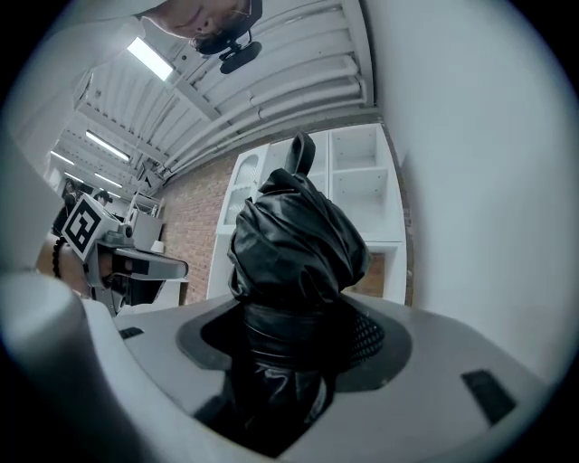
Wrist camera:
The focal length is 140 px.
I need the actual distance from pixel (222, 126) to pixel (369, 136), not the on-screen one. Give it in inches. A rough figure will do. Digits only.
77
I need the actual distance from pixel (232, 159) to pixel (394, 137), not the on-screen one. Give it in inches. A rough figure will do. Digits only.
71
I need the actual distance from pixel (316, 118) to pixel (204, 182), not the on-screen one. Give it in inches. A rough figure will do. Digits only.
69
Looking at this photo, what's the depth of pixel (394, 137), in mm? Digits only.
766
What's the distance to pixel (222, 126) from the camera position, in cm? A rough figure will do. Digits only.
155
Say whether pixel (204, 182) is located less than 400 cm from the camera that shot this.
Yes.
